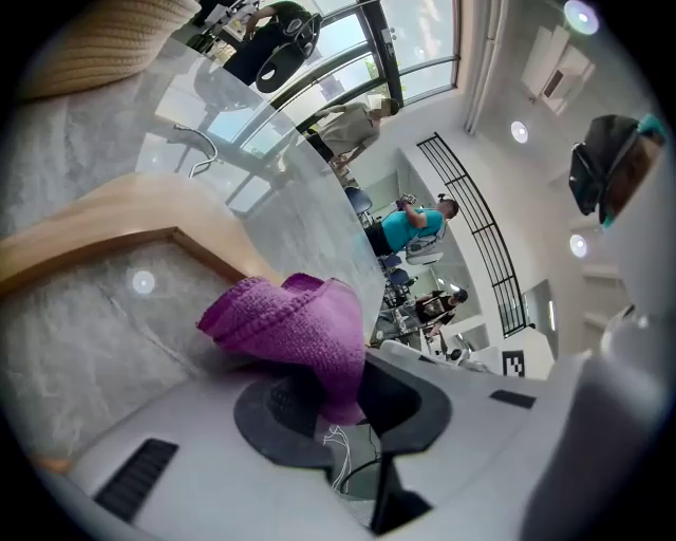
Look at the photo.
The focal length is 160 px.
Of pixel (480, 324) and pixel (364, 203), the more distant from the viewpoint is pixel (480, 324).
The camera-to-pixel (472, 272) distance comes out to 12 ft.
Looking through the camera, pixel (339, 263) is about 1 ft away.
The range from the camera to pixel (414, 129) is 11 ft.
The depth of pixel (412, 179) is 14 ft.
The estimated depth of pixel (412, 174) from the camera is 14 ft.
